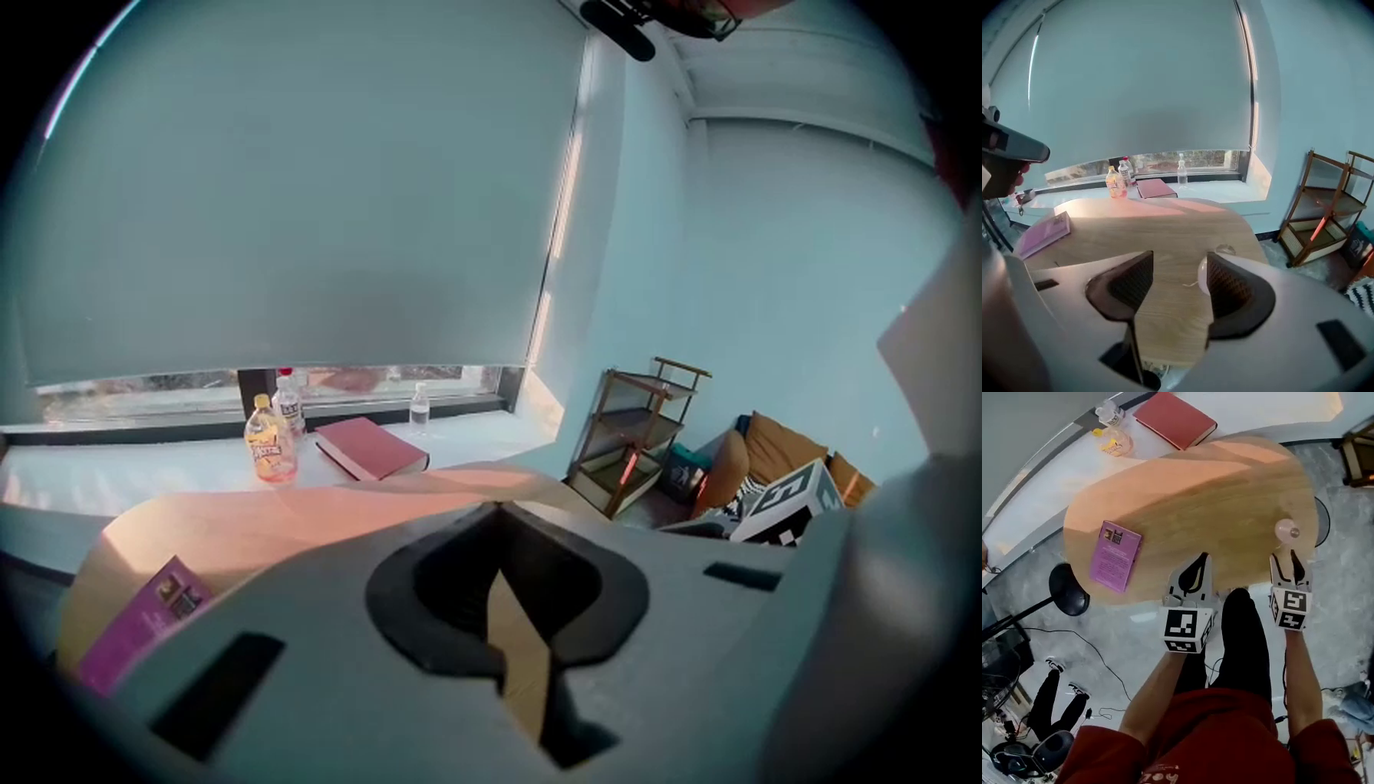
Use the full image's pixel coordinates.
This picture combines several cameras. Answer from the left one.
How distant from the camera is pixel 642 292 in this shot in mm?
925

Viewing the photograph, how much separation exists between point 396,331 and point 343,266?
21.3 cm

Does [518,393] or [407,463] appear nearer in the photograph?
[407,463]

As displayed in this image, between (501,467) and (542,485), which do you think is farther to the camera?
(501,467)

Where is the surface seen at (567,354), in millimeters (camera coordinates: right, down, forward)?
(280, -129, 818)

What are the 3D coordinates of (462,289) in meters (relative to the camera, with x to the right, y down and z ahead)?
(-0.083, -0.298, 0.656)

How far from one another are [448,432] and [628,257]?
95.5 cm

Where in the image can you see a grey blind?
(307,185)

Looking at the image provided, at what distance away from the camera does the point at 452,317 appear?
670 mm

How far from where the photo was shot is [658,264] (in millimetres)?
944

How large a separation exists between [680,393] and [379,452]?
1198 mm

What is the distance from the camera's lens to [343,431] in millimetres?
571

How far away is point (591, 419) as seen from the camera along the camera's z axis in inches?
41.71

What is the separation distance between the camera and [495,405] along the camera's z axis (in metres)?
1.051

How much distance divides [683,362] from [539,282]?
120.9 centimetres

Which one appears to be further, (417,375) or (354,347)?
(417,375)

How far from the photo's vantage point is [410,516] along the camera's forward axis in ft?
1.197

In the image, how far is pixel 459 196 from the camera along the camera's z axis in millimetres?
529
